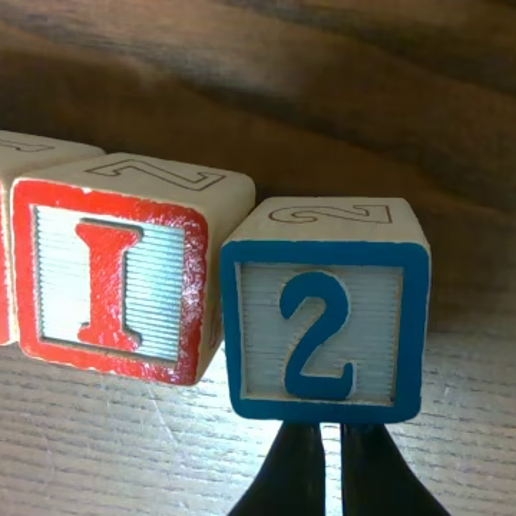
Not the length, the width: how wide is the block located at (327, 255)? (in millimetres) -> Approx. 30 millimetres
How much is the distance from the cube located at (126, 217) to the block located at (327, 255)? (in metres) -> Approx. 0.029 metres
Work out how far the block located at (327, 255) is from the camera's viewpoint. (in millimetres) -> Approx. 66 millimetres
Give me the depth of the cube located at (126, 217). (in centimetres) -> Approx. 6.5 centimetres
